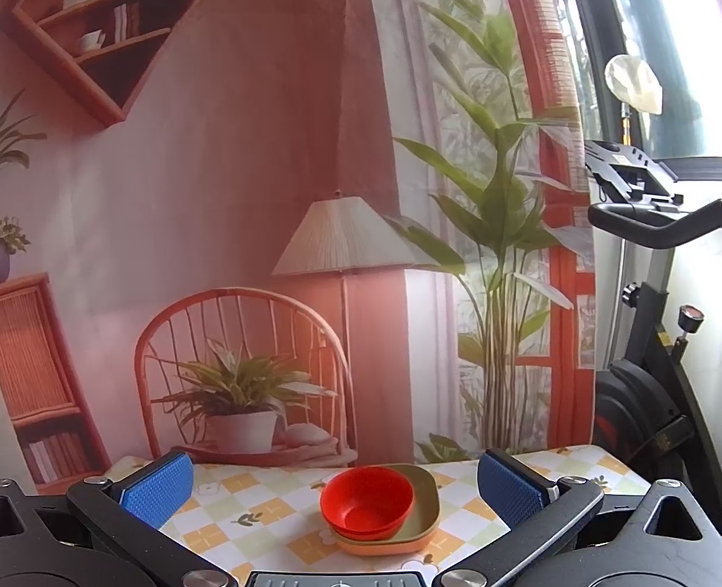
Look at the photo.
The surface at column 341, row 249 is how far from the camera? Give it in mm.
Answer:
752
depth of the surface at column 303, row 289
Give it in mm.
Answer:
759
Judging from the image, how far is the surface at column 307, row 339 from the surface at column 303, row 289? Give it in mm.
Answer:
93
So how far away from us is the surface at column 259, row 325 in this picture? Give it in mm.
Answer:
765
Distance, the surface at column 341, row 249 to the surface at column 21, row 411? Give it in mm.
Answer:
765
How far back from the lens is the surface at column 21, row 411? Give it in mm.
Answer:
713
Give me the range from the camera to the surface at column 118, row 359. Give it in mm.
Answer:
743
